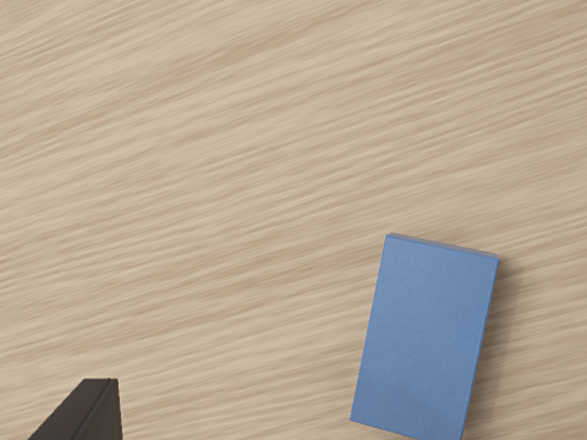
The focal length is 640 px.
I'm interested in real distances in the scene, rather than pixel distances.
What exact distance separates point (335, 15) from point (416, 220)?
0.188 feet

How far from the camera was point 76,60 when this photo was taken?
18.6 centimetres

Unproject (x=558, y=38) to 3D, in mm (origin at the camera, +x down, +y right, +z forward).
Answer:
(-43, 63, 151)

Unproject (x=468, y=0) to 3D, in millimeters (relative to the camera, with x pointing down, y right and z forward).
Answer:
(-54, 43, 156)

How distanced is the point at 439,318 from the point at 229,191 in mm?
66

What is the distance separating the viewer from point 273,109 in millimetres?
170

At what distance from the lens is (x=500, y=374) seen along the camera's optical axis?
0.513ft

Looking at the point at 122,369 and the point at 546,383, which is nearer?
the point at 546,383

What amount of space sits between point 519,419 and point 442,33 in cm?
9.7

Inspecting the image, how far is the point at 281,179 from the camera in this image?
6.70 inches

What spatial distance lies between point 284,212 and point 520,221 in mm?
60

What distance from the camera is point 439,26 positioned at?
0.519ft

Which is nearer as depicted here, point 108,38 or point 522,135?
point 522,135

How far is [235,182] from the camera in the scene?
174 mm

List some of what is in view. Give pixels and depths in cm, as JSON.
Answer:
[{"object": "block", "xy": [423, 337], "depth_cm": 14.7}]

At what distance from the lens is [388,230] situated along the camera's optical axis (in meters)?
0.163

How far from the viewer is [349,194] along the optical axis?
0.165 metres
